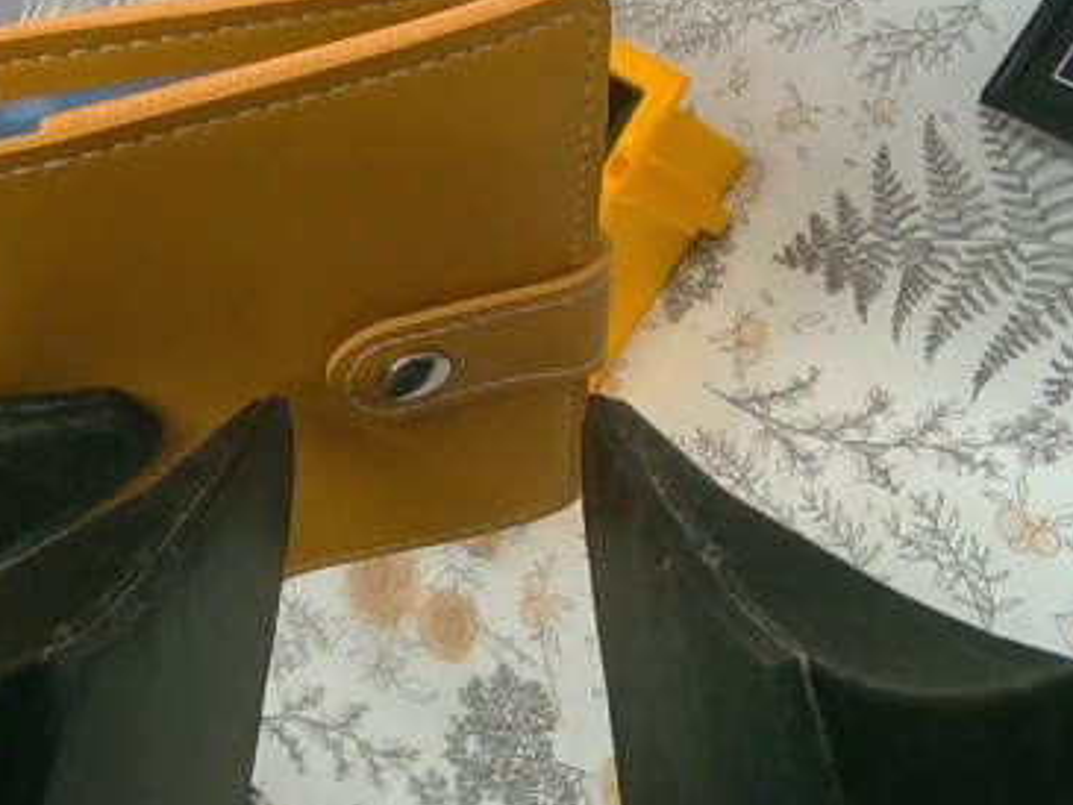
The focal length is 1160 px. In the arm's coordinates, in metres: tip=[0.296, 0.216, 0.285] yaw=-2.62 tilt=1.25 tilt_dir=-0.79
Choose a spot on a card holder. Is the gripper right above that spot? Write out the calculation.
Card holder: at (316, 192)
Going straight down, the gripper lands at: (542, 452)
Offset right in the picture ~ 0.010 m, after correcting for the viewing angle (in raw pixels, the point is left of the landing spot)
Offset up in the picture ~ 0.020 m
Picture right, in the arm's axes = (cos(yaw), sin(yaw)) = (cos(-2.62), sin(-2.62)) = (-0.867, -0.498)
Picture up, in the arm's axes = (-sin(yaw), cos(yaw)) = (0.498, -0.867)
Move = offset right * picture right + offset up * picture up = 0.010 * (-0.867, -0.498) + 0.020 * (0.498, -0.867) = (0.001, -0.022) m
Goal = tip + move = (0.296, 0.216) + (0.001, -0.022) = (0.297, 0.194) m
Distance to move = sqrt(0.001**2 + (-0.022)**2) = 0.022 m
Lined up (within 0.02 m)? 0.022 >= 0.02, so no
